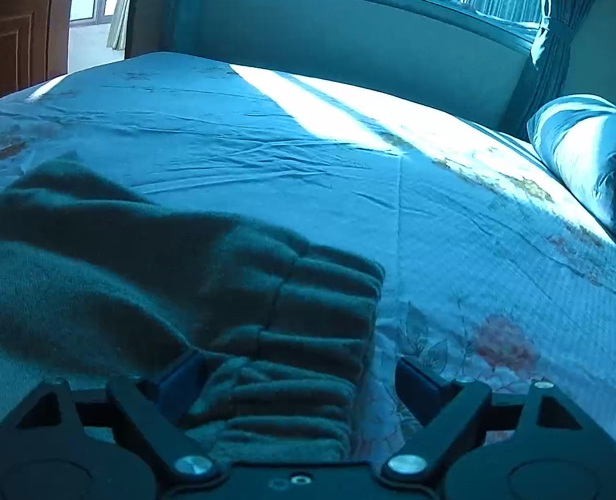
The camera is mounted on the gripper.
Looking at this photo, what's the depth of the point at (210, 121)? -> roughly 53.6 cm
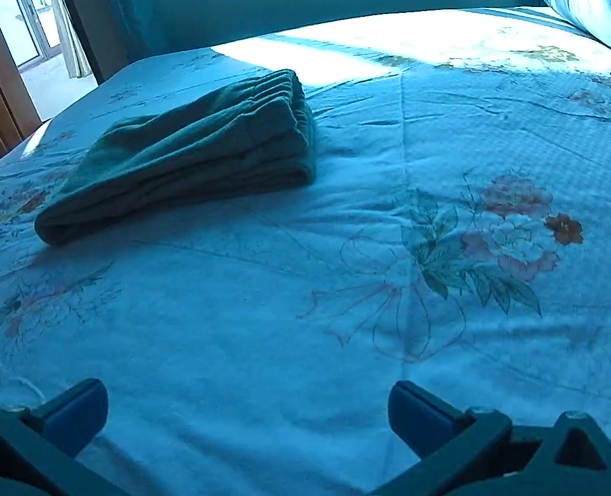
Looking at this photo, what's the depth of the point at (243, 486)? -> roughly 19.8 cm
